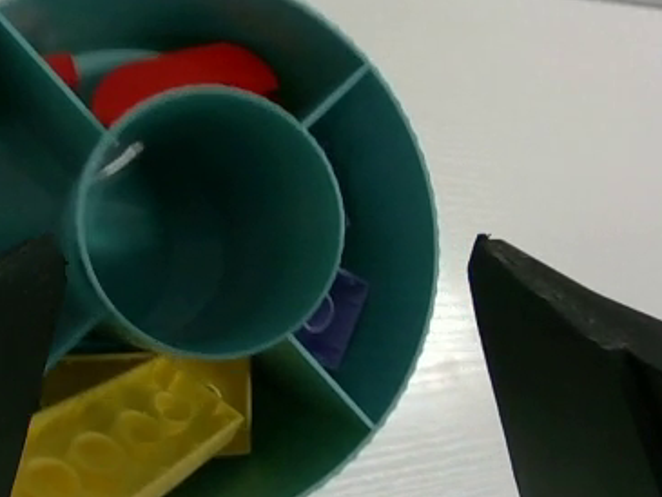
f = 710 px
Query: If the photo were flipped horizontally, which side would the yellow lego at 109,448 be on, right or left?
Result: right
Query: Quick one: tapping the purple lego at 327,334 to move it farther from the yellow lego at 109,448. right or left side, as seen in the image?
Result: left
